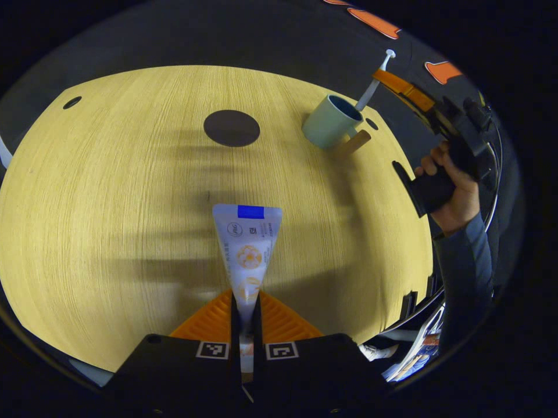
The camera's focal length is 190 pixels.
What is the depth value of the cup located at (329, 122)? (Unit: centimeters) Roughly is fine.
27 cm or so.

what is distance between the spot at pixel (321, 118) and the spot at pixel (254, 245)
(Unit: centimeters) Roughly is fine.
They're about 27 cm apart.

quick check: the spot at pixel (136, 186) or the spot at pixel (389, 194) closer to cam?
The spot at pixel (136, 186), I think.

please estimate depth for the spot at pixel (321, 118)
(Unit: centimeters) Roughly is fine.
28 cm.

How much distance separates the camera from the spot at pixel (242, 76)? (Unit: centimeters) Roughly is fine.
About 33 cm from the camera.

